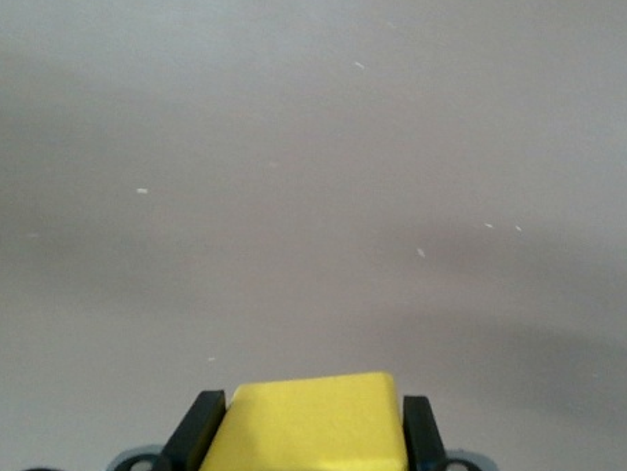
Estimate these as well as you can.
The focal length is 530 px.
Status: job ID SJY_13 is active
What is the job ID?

The job ID is SJY_13.

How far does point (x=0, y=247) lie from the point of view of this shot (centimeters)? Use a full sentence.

The estimated depth of point (x=0, y=247) from the camera is 44.7cm.

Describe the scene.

A smooth grey surface with soft shadows and a few small pale flecks fills most of the view. At the bottom edge, a bright yellow block-like object sits between two black parts that look like gripper fingers.

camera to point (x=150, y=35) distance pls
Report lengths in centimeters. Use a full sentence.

The depth of point (x=150, y=35) is 38.3cm.

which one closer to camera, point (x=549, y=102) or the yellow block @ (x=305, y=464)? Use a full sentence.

Of point (x=549, y=102) and the yellow block @ (x=305, y=464), the camera is closer to the yellow block @ (x=305, y=464).

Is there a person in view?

No, there is no person in view.

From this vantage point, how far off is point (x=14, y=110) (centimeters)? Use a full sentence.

Point (x=14, y=110) lies at roughly 41.4cm from the camera.

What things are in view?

A yellow block-like object, black gripper-like parts beside it, and a plain grey surface with small pale flecks.

